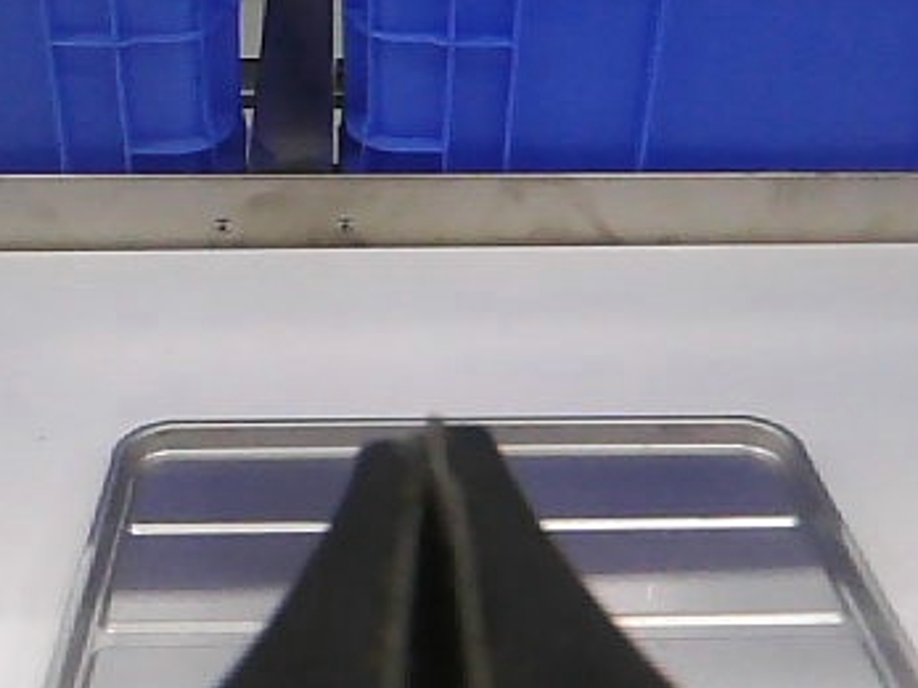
What's the z-distance of the tray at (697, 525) from the camera?
(A) 20.9 centimeters (B) 41.5 centimeters
Answer: B
Is the tray positioned to the left or right of the gripper in this frame?
(A) right (B) left
Answer: A
